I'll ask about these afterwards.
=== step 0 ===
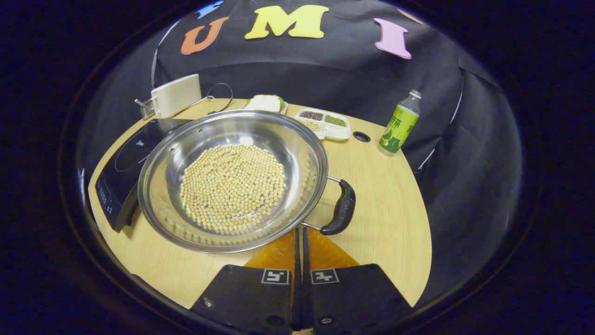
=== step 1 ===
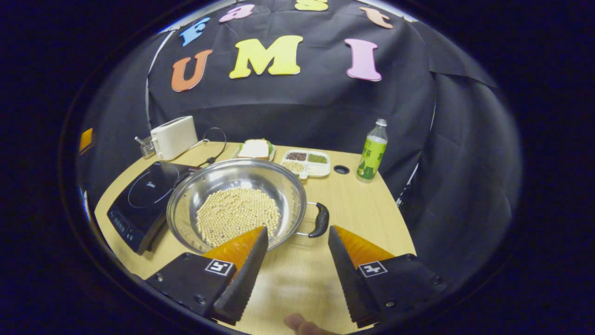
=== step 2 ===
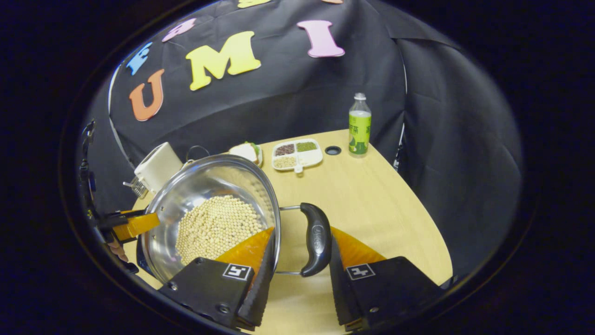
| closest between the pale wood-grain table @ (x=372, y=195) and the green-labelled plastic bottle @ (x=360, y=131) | the pale wood-grain table |
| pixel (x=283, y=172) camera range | 43 cm |
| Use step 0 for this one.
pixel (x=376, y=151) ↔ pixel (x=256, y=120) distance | 30 cm |
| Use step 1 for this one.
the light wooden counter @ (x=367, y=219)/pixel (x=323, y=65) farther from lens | pixel (x=323, y=65) |
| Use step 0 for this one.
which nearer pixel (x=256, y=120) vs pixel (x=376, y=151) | pixel (x=256, y=120) |
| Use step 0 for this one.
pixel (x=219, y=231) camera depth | 15 cm |
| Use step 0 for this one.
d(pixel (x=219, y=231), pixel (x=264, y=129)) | 19 cm |
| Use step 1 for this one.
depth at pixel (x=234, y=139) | 76 cm |
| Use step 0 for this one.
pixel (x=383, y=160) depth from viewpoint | 33 cm |
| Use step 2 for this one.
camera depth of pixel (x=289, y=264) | 22 cm |
